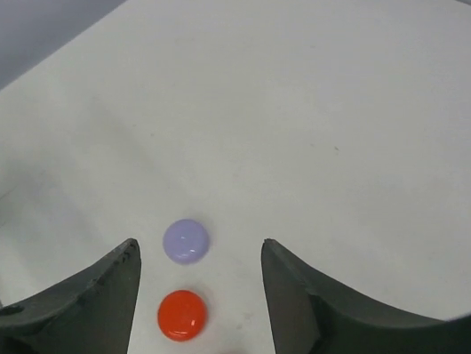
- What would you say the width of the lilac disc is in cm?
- Looks like 5 centimeters.
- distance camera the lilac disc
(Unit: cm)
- I'd say 37 centimeters.
